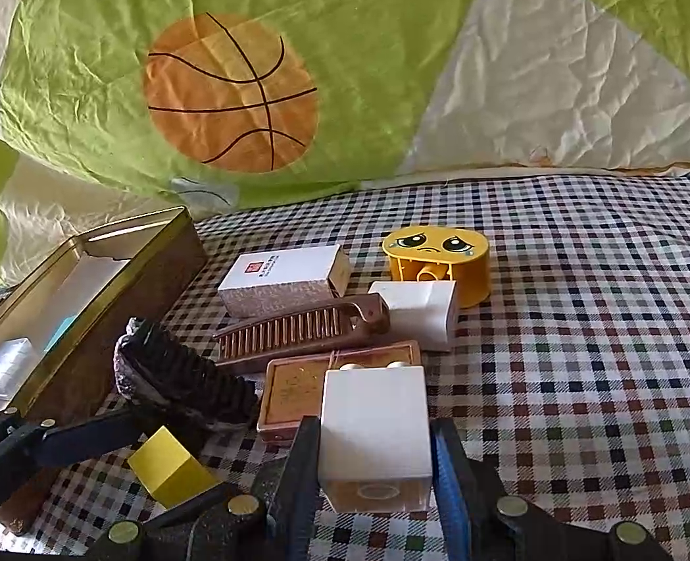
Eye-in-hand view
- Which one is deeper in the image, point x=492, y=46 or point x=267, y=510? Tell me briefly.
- Depth comparison of point x=267, y=510 and point x=492, y=46: the farther is point x=492, y=46.
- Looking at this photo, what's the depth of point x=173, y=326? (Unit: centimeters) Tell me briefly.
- Relative to the camera, point x=173, y=326 sits at a depth of 27.5 cm.
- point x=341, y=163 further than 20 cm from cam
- yes
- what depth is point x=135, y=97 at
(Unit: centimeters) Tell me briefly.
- Looking through the camera, point x=135, y=97 is about 31.4 cm away.
